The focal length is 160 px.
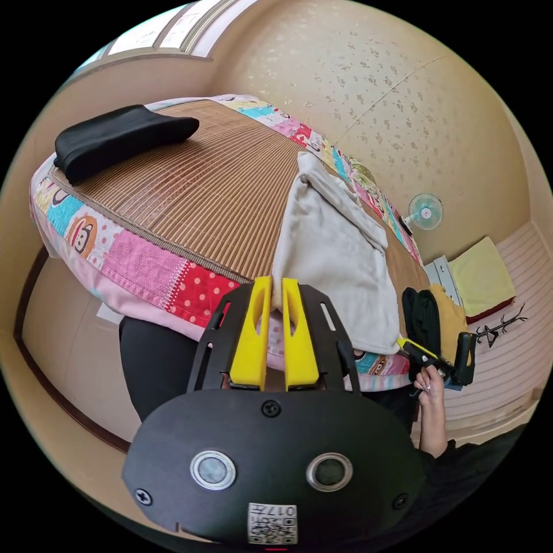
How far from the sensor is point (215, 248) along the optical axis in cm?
31.4

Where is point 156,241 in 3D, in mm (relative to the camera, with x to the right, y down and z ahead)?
(-237, -79, 258)

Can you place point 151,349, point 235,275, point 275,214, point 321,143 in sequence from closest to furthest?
point 151,349 → point 235,275 → point 275,214 → point 321,143

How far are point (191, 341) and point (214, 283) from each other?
11.5 cm

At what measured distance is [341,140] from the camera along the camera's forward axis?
138.6 cm

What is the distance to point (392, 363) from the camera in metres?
0.548

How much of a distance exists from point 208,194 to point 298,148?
84.6cm

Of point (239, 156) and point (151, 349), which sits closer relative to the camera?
point (151, 349)

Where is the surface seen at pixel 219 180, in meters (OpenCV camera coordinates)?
(-0.173, -0.293, 0.401)

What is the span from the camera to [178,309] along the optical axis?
10.13 inches

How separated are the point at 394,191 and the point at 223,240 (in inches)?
94.67

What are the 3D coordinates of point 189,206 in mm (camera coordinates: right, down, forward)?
(-208, -176, 323)

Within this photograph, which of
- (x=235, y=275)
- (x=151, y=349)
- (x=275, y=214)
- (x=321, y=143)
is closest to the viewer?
(x=151, y=349)

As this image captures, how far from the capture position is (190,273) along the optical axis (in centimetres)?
27.5

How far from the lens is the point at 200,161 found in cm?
39.6

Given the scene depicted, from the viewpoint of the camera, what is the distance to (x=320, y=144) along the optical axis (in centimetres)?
120.4

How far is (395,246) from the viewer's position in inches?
41.94

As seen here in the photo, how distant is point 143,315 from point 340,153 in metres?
2.184

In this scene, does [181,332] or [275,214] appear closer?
[181,332]

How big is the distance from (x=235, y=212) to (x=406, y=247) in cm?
168.7

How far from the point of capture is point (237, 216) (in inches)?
14.70

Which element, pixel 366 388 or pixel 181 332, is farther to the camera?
pixel 366 388

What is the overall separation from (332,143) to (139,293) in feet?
7.332
